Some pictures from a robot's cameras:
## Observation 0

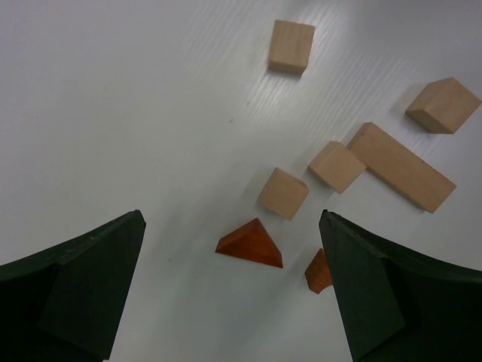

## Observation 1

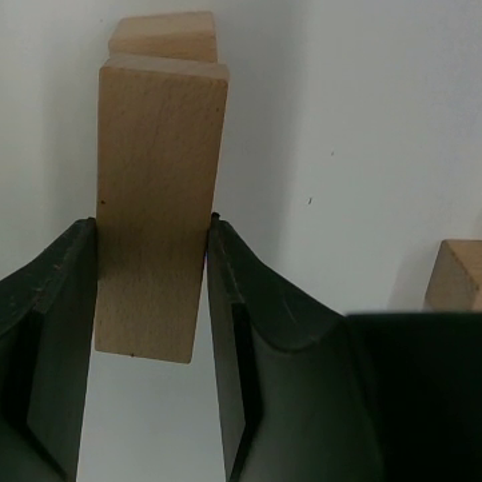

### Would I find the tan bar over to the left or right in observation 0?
Right.

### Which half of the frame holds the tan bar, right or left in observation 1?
Left.

